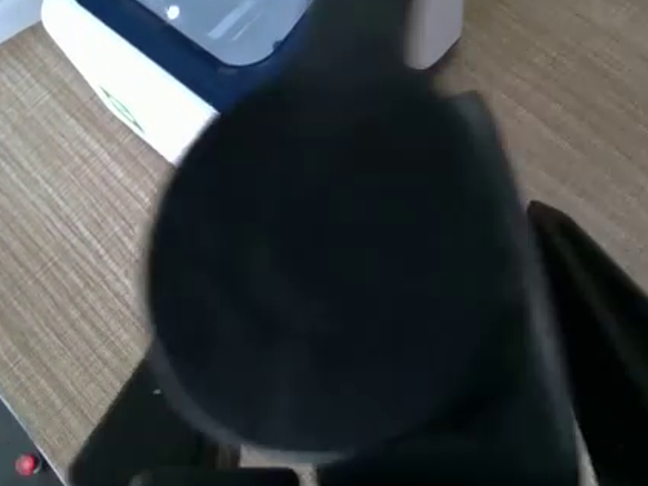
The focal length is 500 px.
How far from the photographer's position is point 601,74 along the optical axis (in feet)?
0.621

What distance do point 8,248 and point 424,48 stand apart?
177mm

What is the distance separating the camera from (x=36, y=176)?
0.214 m

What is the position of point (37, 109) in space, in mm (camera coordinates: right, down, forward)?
(-122, -57, 224)

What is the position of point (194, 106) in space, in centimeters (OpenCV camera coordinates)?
(-3.5, -3.7, 14.1)

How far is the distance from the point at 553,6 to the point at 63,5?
0.588ft

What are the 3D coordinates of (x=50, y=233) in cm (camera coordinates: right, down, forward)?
(-10.7, -0.4, 20.5)

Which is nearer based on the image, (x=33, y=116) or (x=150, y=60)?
(x=150, y=60)

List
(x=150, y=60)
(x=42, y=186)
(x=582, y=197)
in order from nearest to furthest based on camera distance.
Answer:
(x=150, y=60), (x=582, y=197), (x=42, y=186)

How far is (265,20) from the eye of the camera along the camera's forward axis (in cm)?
14.2

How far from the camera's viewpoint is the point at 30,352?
192 millimetres

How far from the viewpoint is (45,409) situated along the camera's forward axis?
184mm

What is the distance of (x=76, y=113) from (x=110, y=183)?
39mm

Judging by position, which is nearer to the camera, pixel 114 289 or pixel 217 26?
pixel 217 26

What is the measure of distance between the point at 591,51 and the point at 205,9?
5.76 inches

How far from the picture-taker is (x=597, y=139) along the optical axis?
0.182 meters

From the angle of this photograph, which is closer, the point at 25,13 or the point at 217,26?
the point at 217,26

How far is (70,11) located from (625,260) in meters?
0.195

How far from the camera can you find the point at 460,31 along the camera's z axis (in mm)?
203

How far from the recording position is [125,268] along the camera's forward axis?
19.5 centimetres

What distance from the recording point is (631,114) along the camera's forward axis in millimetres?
183

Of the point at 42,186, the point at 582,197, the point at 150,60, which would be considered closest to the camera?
the point at 150,60

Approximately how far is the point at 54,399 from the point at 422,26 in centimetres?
18.3
